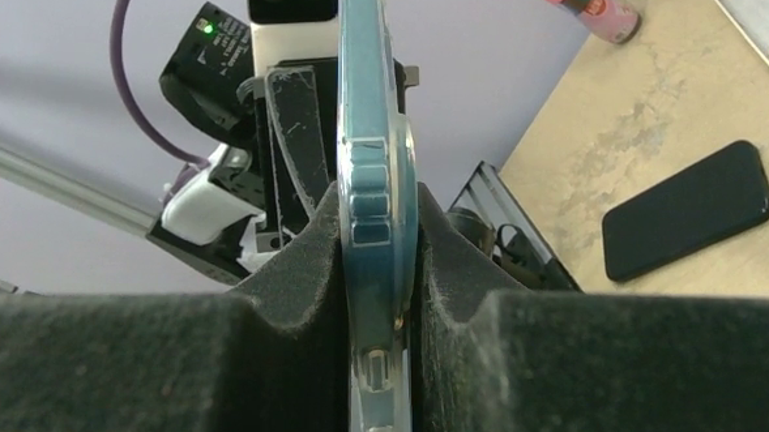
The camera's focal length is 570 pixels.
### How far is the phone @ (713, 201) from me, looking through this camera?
around 41.9 cm

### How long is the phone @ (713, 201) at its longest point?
around 14.4 cm

